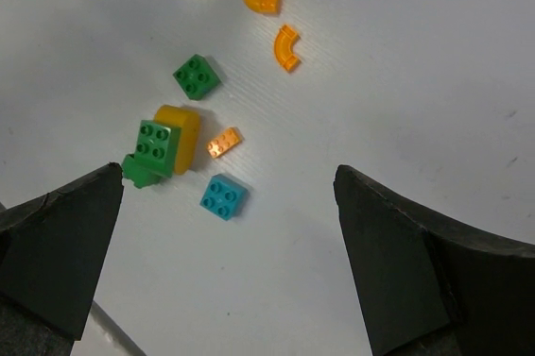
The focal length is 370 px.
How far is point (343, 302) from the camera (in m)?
0.328
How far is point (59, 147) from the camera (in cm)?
42.9
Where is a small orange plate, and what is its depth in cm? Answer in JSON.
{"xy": [224, 143], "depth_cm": 35.4}
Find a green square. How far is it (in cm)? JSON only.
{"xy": [197, 76], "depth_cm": 34.9}
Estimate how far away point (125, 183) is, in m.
0.400
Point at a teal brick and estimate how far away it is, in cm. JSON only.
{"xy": [221, 196], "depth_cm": 34.6}
